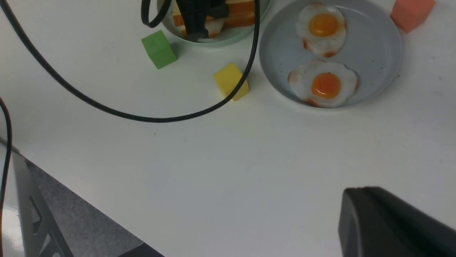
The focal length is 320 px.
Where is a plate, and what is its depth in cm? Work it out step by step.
Position in the image: (369, 54)
Edge pixels: (259, 54), (402, 54)
Apparent span = 402 - 259 = 143 px
Physical span ~ 18.9 cm
Distance = focal length * physical span / apparent span = 320 * 18.9 / 143 = 42.3 cm
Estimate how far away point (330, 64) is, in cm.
44.9
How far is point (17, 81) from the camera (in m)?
0.55
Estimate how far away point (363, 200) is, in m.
0.10
